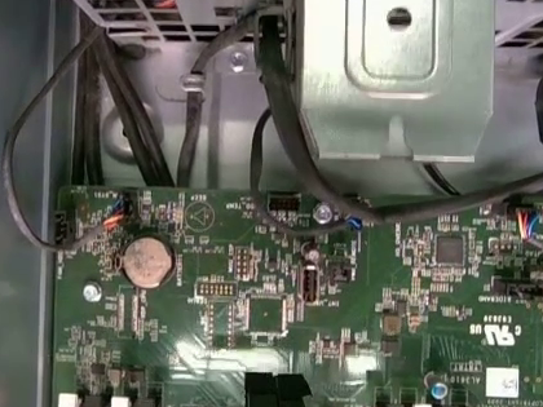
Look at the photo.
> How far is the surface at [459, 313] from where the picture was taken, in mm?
about 215 millimetres
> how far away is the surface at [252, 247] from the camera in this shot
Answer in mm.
about 212 millimetres
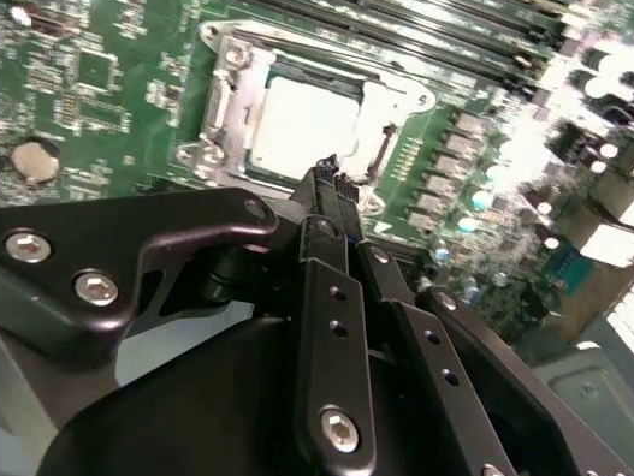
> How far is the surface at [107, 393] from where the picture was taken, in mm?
about 67 millimetres
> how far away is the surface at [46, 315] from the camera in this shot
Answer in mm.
about 63 millimetres
